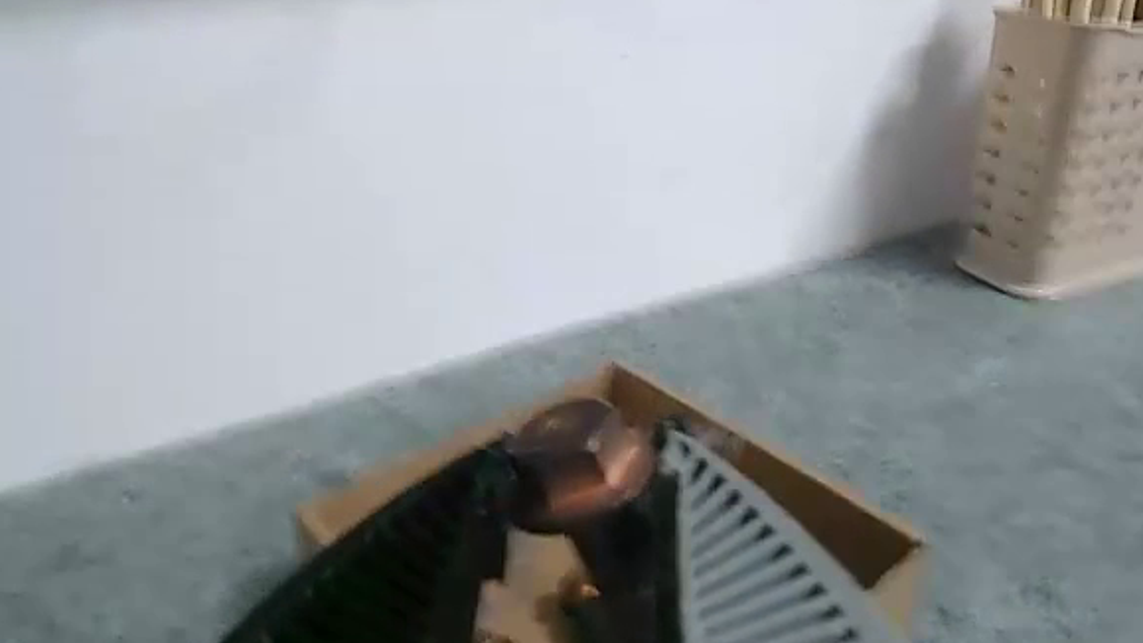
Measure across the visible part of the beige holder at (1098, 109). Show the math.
True size ~ 16.5 cm
Opposite edges: (1076, 22), (1076, 292)
Size in the image = 292 - 22 = 270 px
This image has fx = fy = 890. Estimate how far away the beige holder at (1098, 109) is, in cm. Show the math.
Distance from the camera = focal length * true size / size in the image = 890 * 16.5 / 270 = 54.4 cm
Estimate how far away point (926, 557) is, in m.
0.352
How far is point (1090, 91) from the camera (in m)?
0.498
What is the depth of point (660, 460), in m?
0.114
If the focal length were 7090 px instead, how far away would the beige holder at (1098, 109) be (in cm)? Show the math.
Distance from the camera = focal length * true size / size in the image = 7090 * 16.5 / 270 = 433.3 cm
